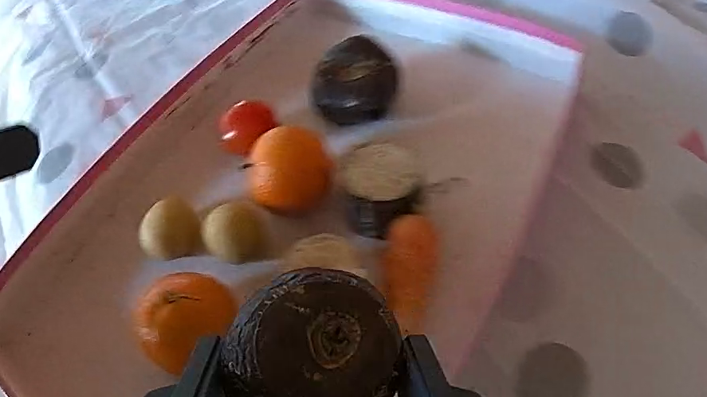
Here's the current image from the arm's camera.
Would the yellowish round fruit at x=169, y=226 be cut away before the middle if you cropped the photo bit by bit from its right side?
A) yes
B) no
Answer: B)
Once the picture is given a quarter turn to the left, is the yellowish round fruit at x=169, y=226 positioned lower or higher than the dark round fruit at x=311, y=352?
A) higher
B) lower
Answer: B)
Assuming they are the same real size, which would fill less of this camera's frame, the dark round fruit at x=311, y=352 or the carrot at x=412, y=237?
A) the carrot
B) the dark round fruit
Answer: A)
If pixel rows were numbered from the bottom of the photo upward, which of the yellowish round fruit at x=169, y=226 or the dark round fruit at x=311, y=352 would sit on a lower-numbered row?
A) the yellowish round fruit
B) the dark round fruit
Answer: B)
